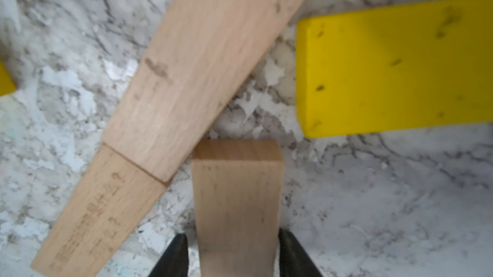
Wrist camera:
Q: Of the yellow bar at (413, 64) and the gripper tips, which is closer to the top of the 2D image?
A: the yellow bar at (413, 64)
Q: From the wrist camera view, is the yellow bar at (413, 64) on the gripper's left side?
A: nope
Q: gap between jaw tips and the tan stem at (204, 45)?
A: 81 millimeters
